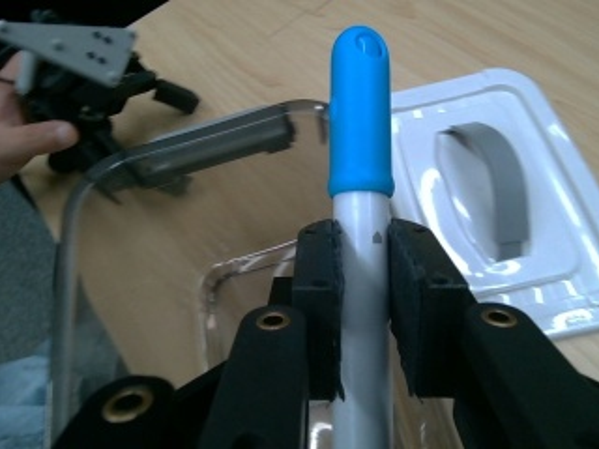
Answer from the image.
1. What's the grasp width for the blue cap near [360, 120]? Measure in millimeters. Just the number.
18
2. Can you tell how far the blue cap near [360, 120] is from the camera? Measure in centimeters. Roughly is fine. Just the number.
11
